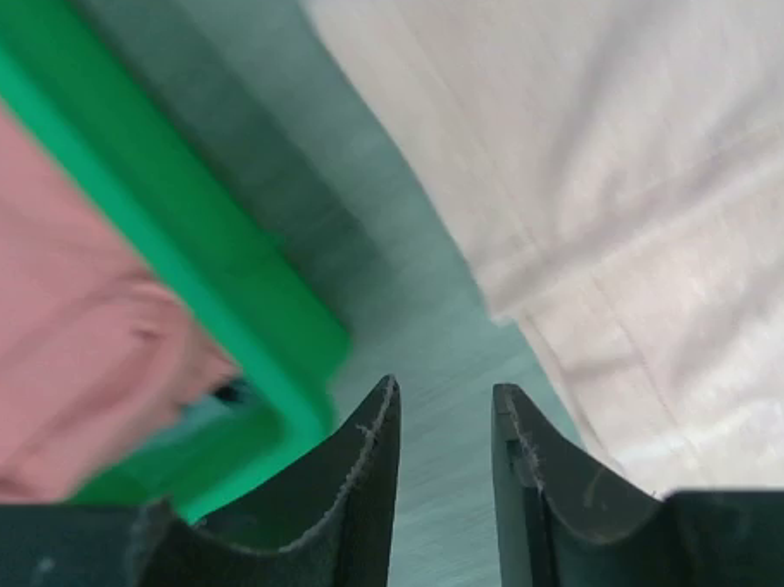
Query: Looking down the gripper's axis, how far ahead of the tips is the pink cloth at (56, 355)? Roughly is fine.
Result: 6 centimetres
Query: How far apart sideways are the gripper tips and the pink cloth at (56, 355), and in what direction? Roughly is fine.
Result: Left 14 centimetres
